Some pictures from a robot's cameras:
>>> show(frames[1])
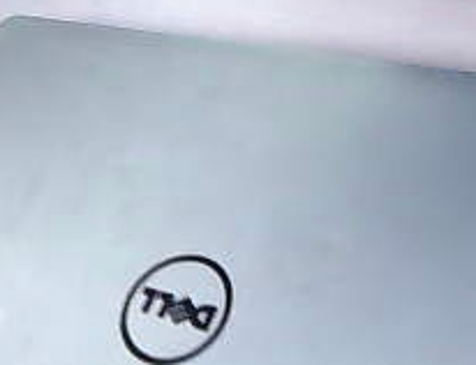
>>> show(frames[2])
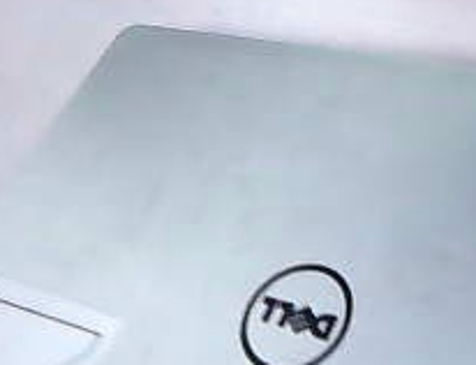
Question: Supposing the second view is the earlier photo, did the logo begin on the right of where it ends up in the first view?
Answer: yes

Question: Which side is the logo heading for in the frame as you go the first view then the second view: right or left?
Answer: right

